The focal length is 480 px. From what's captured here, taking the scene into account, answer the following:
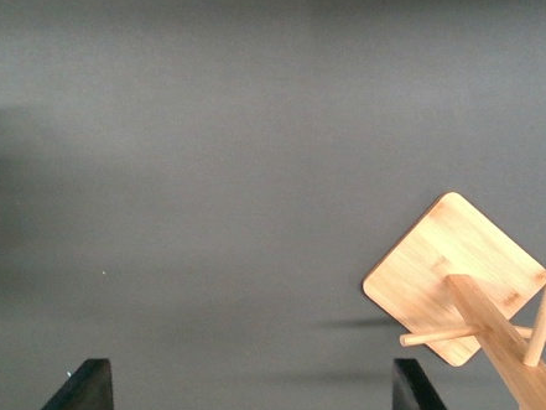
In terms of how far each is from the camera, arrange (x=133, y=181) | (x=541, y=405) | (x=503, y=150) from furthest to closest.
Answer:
1. (x=133, y=181)
2. (x=503, y=150)
3. (x=541, y=405)

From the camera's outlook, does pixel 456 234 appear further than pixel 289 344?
No

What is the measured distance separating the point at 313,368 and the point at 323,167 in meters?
0.256

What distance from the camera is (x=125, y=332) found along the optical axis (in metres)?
0.629

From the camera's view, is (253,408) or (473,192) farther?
(253,408)

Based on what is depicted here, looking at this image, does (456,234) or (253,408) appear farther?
(253,408)

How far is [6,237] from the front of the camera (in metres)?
0.624

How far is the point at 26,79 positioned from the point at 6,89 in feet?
0.097

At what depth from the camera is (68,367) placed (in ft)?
2.117

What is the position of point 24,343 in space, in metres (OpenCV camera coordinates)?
(-0.338, 0.189, 0.647)

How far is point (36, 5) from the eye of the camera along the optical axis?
573 millimetres

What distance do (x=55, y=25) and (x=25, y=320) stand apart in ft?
1.259

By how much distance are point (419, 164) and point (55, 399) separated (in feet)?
1.636

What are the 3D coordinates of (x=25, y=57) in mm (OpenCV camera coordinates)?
(-303, -181, 584)

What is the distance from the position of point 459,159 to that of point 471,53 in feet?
0.387

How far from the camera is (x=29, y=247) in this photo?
623 millimetres

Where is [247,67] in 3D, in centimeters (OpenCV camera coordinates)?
(-3.0, -16.0, 56.0)

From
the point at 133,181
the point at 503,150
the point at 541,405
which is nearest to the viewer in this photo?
the point at 541,405

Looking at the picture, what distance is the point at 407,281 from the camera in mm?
569

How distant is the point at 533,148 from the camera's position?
542mm

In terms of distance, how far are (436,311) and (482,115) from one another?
0.771 ft

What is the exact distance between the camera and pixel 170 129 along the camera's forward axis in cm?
58.0

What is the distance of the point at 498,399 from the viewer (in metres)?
0.594
